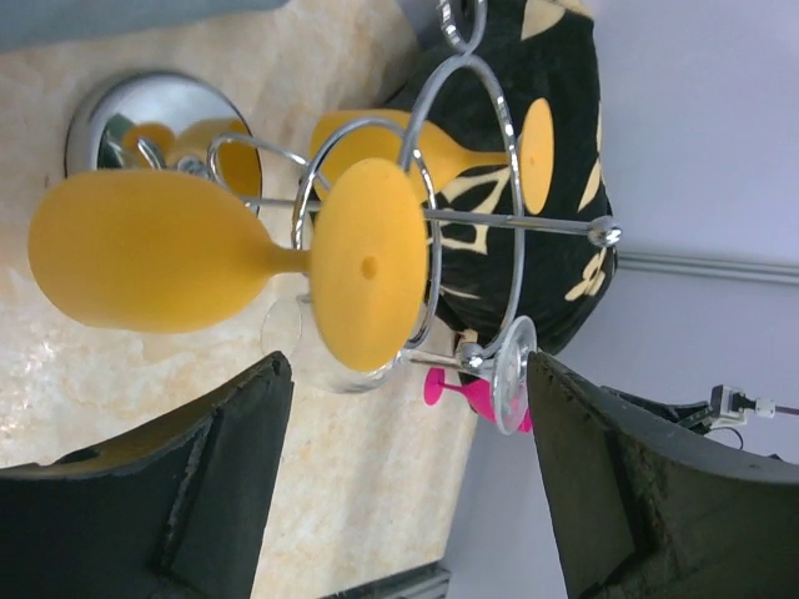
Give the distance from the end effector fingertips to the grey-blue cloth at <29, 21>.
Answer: 28.1cm.
